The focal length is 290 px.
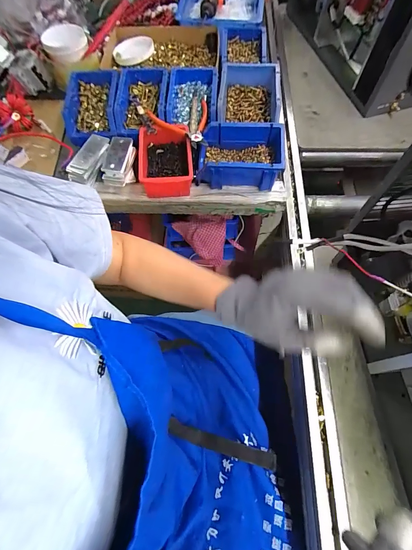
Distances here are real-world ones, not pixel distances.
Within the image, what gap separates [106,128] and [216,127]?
9.28 inches

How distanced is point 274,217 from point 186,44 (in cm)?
50.9

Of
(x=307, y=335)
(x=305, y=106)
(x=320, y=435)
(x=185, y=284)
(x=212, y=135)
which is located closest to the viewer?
(x=307, y=335)

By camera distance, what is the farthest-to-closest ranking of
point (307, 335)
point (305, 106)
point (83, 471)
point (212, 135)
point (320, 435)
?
1. point (305, 106)
2. point (212, 135)
3. point (320, 435)
4. point (307, 335)
5. point (83, 471)

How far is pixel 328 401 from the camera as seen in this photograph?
0.442m

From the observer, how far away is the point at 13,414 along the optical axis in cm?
17.1

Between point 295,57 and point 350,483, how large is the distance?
0.961 m

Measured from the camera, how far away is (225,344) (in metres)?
0.601

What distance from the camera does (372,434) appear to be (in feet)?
1.393

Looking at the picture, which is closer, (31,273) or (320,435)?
(31,273)

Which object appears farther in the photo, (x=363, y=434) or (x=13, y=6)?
(x=13, y=6)

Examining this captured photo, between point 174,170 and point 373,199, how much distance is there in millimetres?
356

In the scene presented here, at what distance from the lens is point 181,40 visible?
715mm

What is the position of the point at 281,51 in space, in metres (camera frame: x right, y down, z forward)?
(0.214, -0.635, 0.821)

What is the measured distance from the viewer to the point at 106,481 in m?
0.233

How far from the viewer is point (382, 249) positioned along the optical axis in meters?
0.417

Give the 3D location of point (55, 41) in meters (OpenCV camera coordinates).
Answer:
(-0.339, -0.525, 0.650)

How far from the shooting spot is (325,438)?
1.397 feet

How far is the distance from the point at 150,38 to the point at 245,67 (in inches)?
10.51

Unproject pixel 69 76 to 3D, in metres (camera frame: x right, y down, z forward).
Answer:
(-0.298, -0.434, 0.632)

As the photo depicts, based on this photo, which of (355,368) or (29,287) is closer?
(29,287)

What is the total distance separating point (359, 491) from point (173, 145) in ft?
2.167

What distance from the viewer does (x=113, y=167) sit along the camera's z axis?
0.545 metres
